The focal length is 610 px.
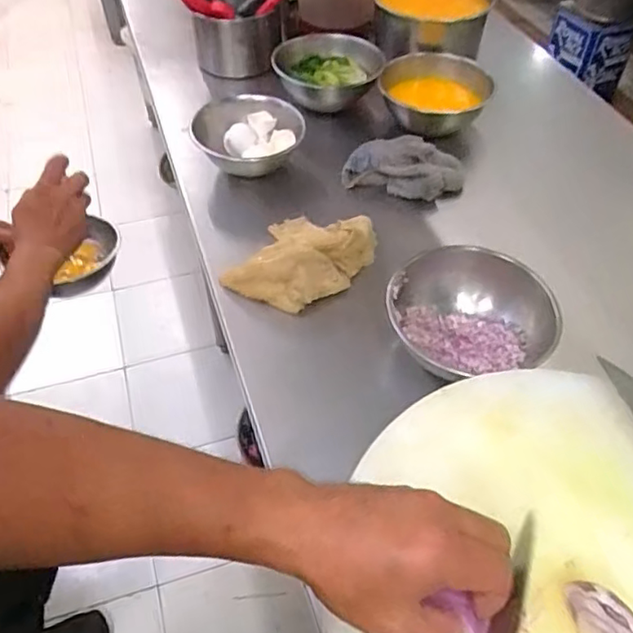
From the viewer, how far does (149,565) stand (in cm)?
128.1

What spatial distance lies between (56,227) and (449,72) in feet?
2.116

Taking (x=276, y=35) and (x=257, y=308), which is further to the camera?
(x=276, y=35)

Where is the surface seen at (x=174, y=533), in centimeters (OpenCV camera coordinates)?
(-7.8, 11.9, 33.1)

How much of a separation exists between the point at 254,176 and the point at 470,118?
328 mm

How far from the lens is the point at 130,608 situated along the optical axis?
1275 millimetres

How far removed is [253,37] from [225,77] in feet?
0.312

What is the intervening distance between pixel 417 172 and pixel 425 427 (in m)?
0.453

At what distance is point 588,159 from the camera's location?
31.51 inches

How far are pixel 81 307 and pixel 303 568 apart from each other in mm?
1675

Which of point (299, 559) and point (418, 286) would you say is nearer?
point (299, 559)

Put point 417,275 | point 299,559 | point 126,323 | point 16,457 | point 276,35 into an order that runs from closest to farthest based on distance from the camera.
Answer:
point 16,457 < point 299,559 < point 417,275 < point 276,35 < point 126,323

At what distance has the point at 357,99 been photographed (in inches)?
37.28

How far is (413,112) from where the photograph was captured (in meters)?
0.910

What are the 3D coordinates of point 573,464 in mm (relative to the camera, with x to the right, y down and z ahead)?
(200, 115, 471)

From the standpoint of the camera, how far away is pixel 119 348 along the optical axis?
5.970 feet

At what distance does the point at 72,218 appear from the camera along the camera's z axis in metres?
0.799

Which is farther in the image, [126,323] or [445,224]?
[126,323]

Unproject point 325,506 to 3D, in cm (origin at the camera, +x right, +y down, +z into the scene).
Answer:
(0.5, 10.9, 34.8)

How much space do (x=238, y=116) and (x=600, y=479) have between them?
26.66 inches

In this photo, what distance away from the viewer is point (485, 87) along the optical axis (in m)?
0.945

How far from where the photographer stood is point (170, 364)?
1.751 meters

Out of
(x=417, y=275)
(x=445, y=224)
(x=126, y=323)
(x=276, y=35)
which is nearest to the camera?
(x=417, y=275)
